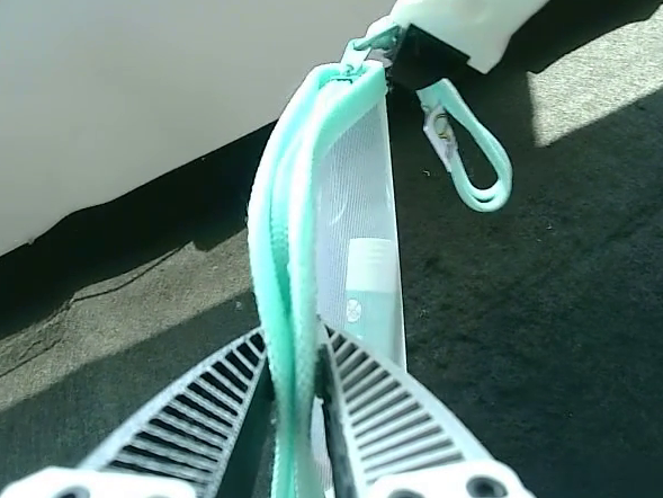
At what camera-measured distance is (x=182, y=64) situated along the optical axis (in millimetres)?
393

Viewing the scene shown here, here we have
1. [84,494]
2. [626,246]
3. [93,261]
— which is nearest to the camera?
[84,494]

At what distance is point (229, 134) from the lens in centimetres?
44.2

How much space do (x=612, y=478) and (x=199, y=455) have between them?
252 mm

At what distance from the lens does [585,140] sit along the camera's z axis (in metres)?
0.409

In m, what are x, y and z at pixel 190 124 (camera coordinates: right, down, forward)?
(-0.117, -0.103, 0.425)

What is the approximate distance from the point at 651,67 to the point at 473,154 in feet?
0.539

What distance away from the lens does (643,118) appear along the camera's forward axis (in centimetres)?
40.2

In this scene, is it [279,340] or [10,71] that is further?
[10,71]

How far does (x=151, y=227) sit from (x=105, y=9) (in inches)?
7.86

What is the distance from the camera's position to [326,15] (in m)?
0.403

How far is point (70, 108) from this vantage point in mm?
381

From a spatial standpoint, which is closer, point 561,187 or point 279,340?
point 279,340

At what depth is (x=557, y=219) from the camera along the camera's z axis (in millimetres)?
370

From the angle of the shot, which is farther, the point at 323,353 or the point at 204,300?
the point at 204,300

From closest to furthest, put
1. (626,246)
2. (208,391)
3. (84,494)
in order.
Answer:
(84,494)
(208,391)
(626,246)

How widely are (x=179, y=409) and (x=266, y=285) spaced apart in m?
0.034

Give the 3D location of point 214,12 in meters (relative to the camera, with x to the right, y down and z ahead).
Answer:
(-0.085, -0.172, 0.373)

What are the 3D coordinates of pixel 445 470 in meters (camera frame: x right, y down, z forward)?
(0.017, 0.034, 0.078)

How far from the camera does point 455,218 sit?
40.5 cm

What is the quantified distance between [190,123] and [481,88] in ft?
0.920

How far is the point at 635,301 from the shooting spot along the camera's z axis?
313 mm

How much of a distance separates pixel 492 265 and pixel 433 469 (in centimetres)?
30.1
